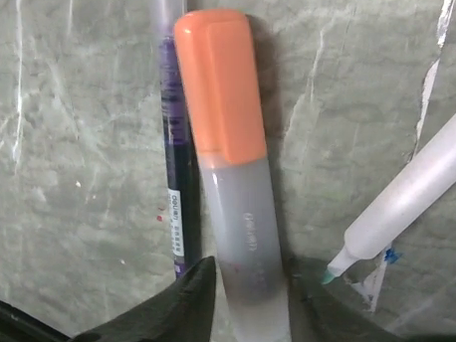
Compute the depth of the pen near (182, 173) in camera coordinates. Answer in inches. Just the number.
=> 6
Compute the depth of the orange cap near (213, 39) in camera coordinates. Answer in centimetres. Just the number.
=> 11
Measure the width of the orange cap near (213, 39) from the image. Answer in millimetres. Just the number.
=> 23
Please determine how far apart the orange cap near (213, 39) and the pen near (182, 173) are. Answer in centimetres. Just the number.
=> 5
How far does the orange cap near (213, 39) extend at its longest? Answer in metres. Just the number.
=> 0.05
